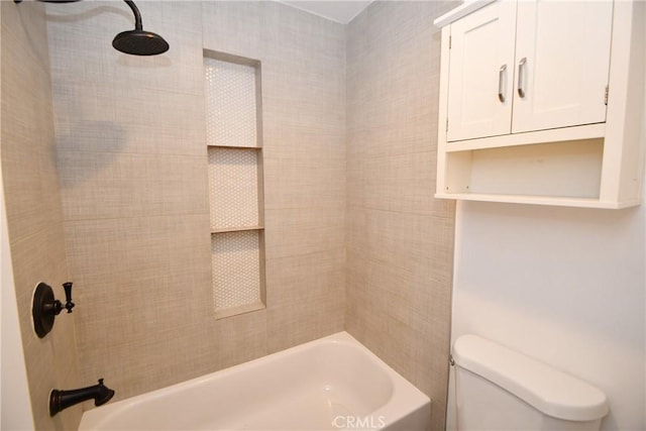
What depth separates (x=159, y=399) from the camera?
4.67ft

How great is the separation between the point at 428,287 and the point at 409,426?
634mm

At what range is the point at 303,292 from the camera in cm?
179

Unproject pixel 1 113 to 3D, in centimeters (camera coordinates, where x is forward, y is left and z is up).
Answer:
(72, 79, 25)

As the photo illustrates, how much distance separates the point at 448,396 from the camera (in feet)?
4.28

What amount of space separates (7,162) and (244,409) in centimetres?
153

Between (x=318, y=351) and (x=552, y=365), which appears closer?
(x=552, y=365)

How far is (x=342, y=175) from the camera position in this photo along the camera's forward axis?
1832 millimetres

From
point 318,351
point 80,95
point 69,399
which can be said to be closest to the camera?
point 69,399

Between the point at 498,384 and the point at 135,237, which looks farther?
the point at 135,237

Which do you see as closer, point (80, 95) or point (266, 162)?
point (80, 95)

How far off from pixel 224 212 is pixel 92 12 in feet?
3.27

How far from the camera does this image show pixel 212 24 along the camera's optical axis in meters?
1.40

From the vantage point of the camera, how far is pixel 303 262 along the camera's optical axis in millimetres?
1772

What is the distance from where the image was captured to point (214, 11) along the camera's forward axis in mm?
1396

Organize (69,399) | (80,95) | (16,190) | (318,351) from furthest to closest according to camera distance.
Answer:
1. (318,351)
2. (80,95)
3. (69,399)
4. (16,190)

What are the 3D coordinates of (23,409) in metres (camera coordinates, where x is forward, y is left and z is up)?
(0.70, 0.71, -0.46)

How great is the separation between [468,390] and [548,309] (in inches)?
15.6

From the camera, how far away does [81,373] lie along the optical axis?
4.27 ft

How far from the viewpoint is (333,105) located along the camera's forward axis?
1.76 meters

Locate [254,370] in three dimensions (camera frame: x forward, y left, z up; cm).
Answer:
(165, 38, -87)

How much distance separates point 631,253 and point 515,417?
0.60 m

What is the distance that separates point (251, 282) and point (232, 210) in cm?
44
